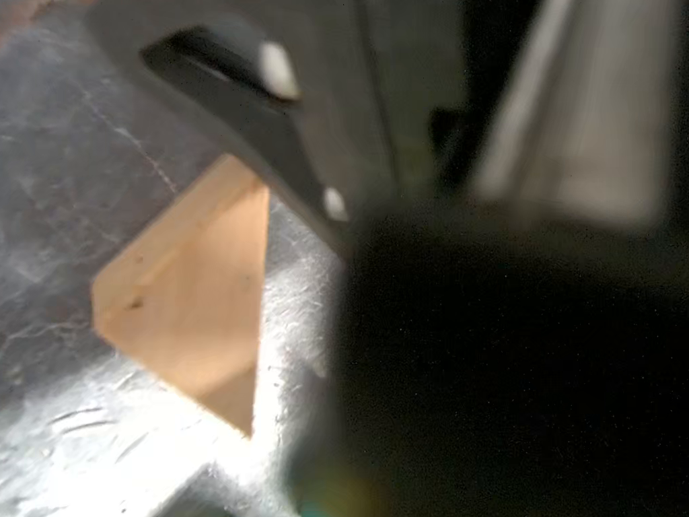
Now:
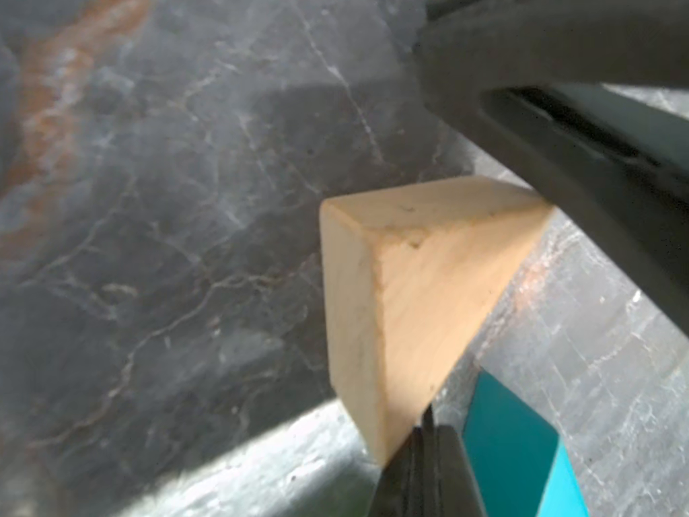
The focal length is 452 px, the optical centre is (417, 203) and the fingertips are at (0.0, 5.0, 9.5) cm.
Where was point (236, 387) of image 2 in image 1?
[46, 430]
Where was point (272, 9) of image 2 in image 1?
[47, 84]
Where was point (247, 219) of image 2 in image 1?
[41, 272]
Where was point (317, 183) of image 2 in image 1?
[115, 232]
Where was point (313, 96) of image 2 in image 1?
[102, 155]
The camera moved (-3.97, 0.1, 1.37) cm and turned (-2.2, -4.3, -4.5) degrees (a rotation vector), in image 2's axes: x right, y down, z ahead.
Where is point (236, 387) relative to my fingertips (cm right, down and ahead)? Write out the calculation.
In image 1: (46, 430)
Lens distortion: small
Corrected for the turn = (46, 430) rotated by (2.2, 4.3, 4.5) degrees = (91, 371)
Parallax in x = 91 - 236 = -145 px
Pixels from centre = 91 - 417 = -326 px
Depth = (focal length * move right - pixels from centre * move ahead) / parallax = (452 * (-3.97) - (-326) * 1.37) / (-145) = (-1794.44 - (-446.62)) / (-145) = -1347.82 / (-145) = 9.3 cm
Right of the camera ~ -3.7 cm
Down from the camera ~ 3.5 cm
Offset = (right, down, depth) - fingertips = (-3.7, 3.5, 9.3) - (0.0, 5.0, 9.5) = (-3.7, -1.5, -0.2) cm
If I closed now, would that point be between the fingertips? maybe
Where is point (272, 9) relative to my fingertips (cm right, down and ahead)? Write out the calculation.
In image 1: (47, 84)
Lens distortion: small
Corrected for the turn = (47, 84) rotated by (2.2, 4.3, 4.5) degrees = (107, 46)
Parallax in x = 107 - 272 = -165 px
Pixels from centre = 107 - 417 = -310 px
Depth = (focal length * move right - pixels from centre * move ahead) / parallax = (452 * (-3.97) - (-310) * 1.37) / (-165) = (-1794.44 - (-424.7)) / (-165) = -1369.74 / (-165) = 8.3 cm
Right of the camera ~ -2.7 cm
Down from the camera ~ -3.3 cm
Offset = (right, down, depth) - fingertips = (-2.7, -3.3, 8.3) - (0.0, 5.0, 9.5) = (-2.7, -8.3, -1.2) cm
If I closed now, would that point be between the fingertips? no
